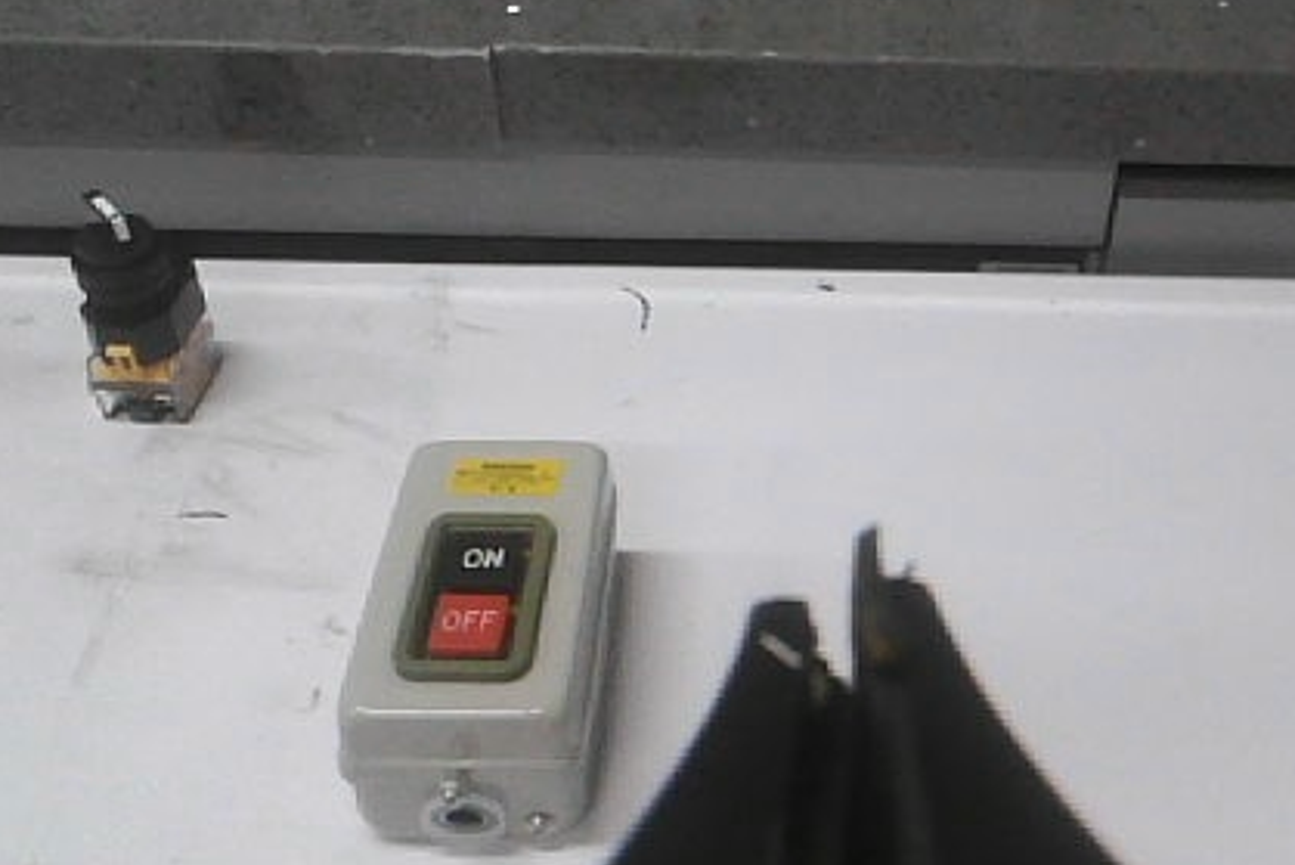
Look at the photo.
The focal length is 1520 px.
Could you tell me whether the grey switch box would fit into a gap 15cm wide? Yes or no? -> yes
Can u tell how long the grey switch box is
Tell me briefly. -> Around 11cm, longest side.
